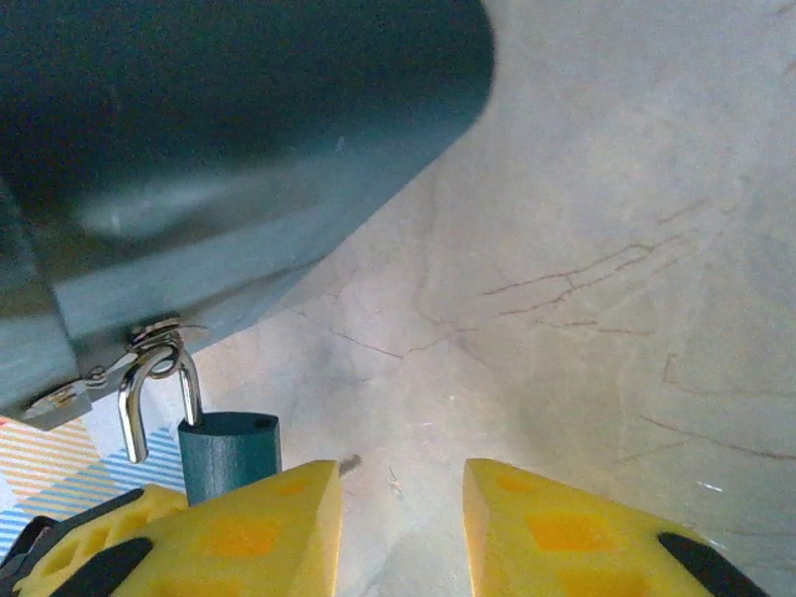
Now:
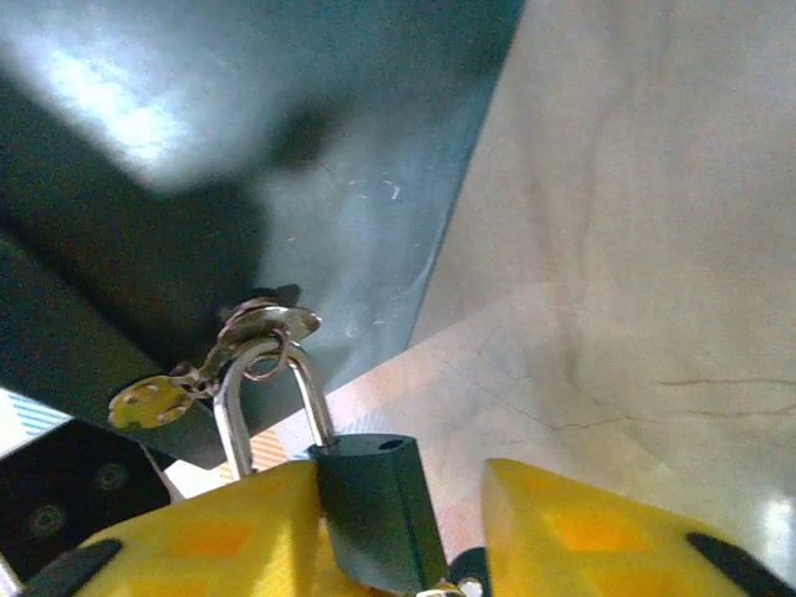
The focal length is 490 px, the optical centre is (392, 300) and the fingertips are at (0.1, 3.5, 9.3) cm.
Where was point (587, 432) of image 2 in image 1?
[425, 353]
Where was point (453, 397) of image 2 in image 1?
[306, 348]
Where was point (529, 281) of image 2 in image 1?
[387, 221]
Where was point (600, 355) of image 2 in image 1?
[440, 278]
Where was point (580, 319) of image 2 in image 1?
[426, 249]
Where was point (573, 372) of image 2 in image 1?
[418, 299]
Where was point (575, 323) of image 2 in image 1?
[422, 254]
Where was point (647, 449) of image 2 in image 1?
[472, 356]
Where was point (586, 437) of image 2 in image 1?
[424, 358]
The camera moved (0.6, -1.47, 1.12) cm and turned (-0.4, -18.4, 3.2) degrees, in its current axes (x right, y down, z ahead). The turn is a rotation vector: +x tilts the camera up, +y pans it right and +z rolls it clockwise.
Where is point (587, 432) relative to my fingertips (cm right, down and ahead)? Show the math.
In image 1: (425, 353)
Lens distortion: small
Corrected for the turn = (425, 353) rotated by (0.4, 18.4, -3.2) degrees = (595, 347)
Shift in y = 347 − 432 = -85 px
Pixels from centre = 347 − 300 = 47 px
Depth = (focal length × move down − pixels from centre × move ahead) / shift = (490 × (-1.47) − 47 × 1.12) / (-85) = (-720.3 − 52.64) / (-85) = -772.94 / (-85) = 9.1 cm
Right of the camera = (x − centre x) × depth / focal length = (587 − 392) × 9.1 / 490 = 3.6 cm
Down from the camera = (y − centre y) × depth / focal length = (432 − 300) × 9.1 / 490 = 2.5 cm
From the fingertips = (right, down, depth) − fingertips = (3.6, 2.5, 9.1) − (0.1, 3.5, 9.3) = (3.5, -1.0, -0.2) cm
Between the fingers? maybe
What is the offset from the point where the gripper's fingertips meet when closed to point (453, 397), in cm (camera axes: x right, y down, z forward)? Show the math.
In image 1: (306, 348)
Lens distortion: small
Corrected for the turn = (306, 348) rotated by (0.4, 18.4, -3.2) degrees = (467, 345)
Shift in y = 345 − 397 = -52 px
Pixels from centre = 345 − 300 = 45 px
Depth = (focal length × move down − pixels from centre × move ahead) / shift = (490 × (-1.47) − 45 × 1.12) / (-52) = (-720.3 − 50.4) / (-52) = -770.7 / (-52) = 14.8 cm
Right of the camera = (x − centre x) × depth / focal length = (453 − 392) × 14.8 / 490 = 1.8 cm
Down from the camera = (y − centre y) × depth / focal length = (397 − 300) × 14.8 / 490 = 2.9 cm
From the fingertips = (right, down, depth) − fingertips = (1.8, 2.9, 14.8) − (0.1, 3.5, 9.3) = (1.7, -0.6, 5.5) cm
Between the fingers? no
